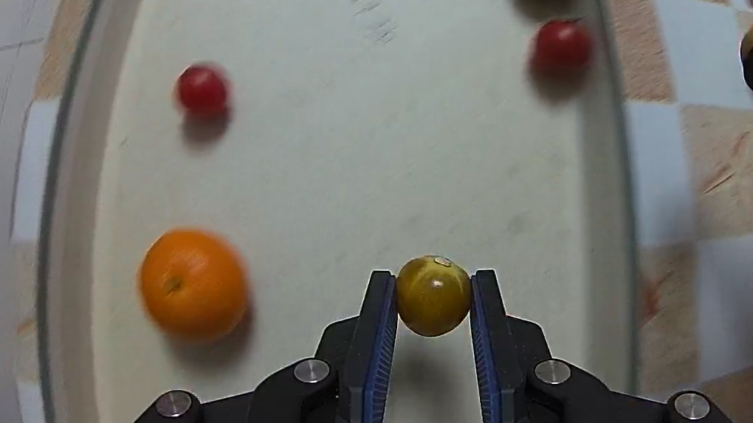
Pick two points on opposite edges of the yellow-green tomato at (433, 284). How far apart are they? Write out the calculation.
True span ≈ 2.2 cm
Edges: (433, 255), (433, 336)
Span in the image = 336 - 255 = 81 px
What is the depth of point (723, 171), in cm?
19.0
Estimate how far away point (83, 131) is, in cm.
14.2
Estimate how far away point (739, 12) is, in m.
0.218
